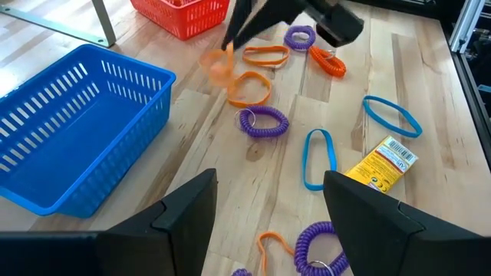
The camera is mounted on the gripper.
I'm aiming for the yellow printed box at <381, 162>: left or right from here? Right
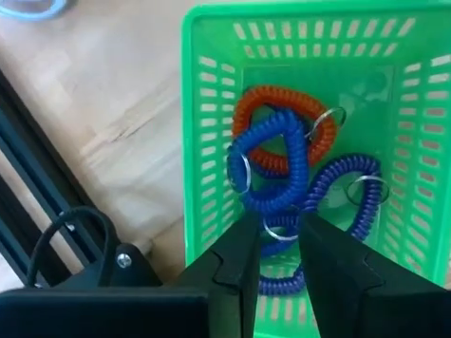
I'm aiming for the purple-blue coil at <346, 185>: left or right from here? Right
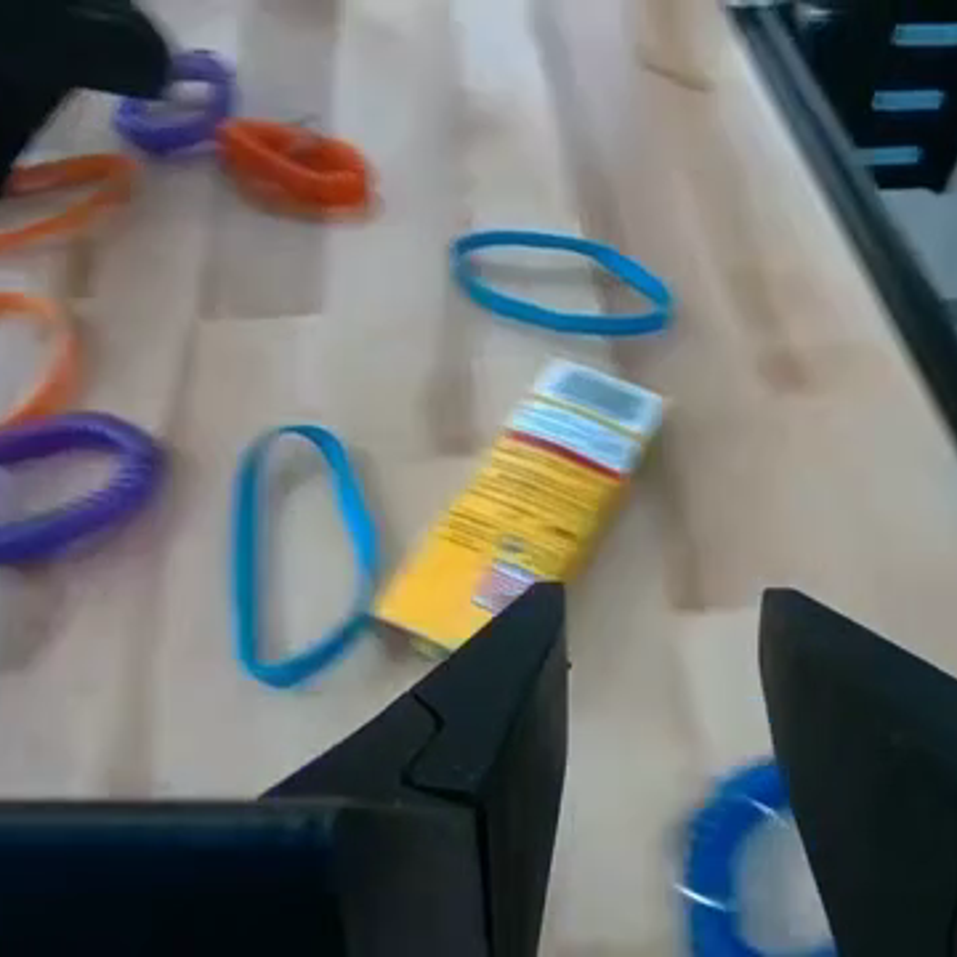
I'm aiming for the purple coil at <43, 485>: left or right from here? Left
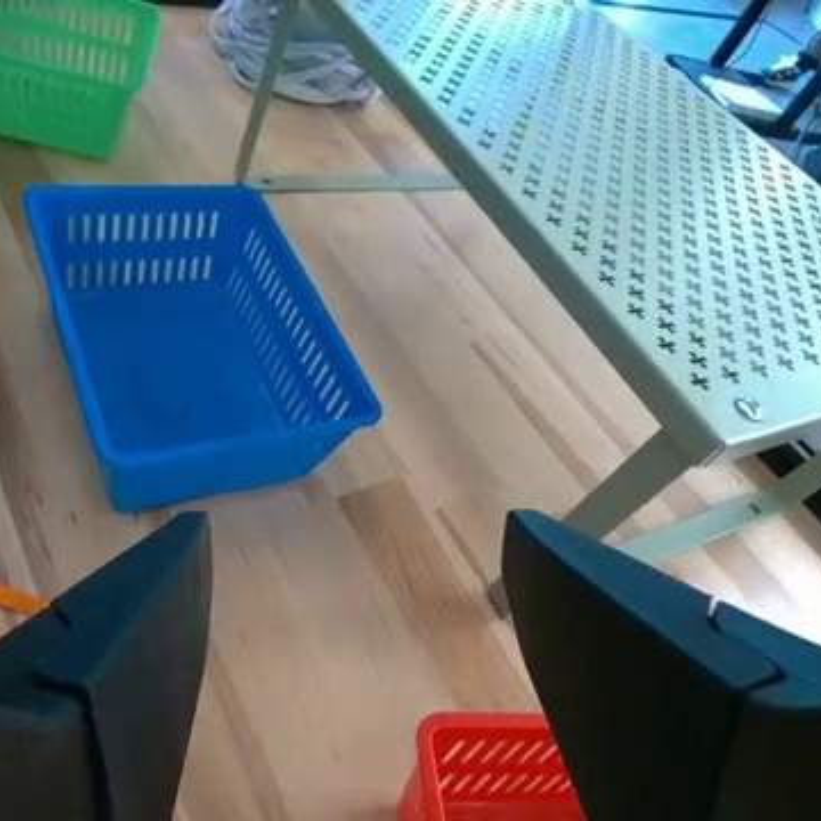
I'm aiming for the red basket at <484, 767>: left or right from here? Right
